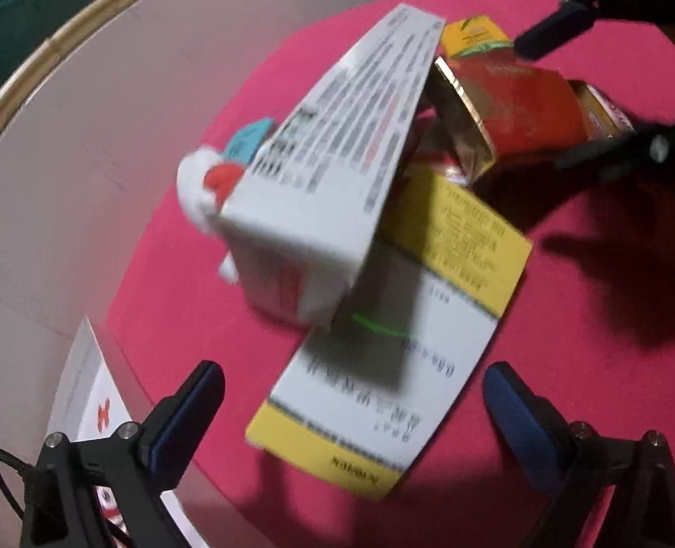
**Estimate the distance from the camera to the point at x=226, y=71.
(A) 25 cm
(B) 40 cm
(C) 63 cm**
(B)

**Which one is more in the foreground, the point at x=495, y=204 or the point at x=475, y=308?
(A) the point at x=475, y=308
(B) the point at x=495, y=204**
(A)

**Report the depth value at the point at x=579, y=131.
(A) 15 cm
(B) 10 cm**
(B)

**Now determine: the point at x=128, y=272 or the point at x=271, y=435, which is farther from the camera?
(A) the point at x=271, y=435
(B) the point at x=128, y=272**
(B)

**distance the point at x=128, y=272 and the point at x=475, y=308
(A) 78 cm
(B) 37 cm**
(B)

